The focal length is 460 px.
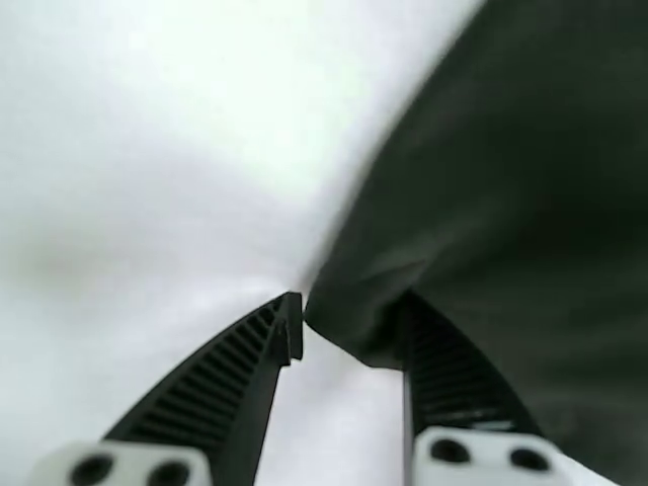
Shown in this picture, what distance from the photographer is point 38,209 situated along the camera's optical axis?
0.13 meters

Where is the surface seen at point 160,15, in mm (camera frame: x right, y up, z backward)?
(-40, 56, -112)

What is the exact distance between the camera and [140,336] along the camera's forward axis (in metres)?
0.14

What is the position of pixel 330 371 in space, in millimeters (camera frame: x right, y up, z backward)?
(2, -42, -150)

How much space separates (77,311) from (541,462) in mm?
128

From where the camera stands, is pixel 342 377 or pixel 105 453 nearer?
pixel 105 453

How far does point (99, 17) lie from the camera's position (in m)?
0.11

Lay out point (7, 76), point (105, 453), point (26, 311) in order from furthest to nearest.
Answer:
point (26, 311) → point (7, 76) → point (105, 453)

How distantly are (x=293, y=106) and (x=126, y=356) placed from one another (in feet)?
0.30

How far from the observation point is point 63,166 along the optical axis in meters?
0.12

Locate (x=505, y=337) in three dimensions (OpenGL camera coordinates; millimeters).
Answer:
(59, -30, -148)

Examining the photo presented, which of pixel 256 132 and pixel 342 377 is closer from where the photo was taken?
pixel 256 132

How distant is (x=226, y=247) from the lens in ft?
0.44

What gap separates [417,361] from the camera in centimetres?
10.0

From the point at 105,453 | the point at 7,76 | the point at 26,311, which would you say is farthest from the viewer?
the point at 26,311

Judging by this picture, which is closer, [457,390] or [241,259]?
[457,390]

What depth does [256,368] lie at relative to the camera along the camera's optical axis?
0.10 m

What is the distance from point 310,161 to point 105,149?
5.5cm

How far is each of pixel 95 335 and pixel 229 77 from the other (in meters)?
0.09

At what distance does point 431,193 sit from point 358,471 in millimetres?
105

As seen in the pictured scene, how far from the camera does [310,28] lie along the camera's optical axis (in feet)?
0.38

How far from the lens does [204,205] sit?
12.9 cm

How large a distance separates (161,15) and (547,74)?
0.10m
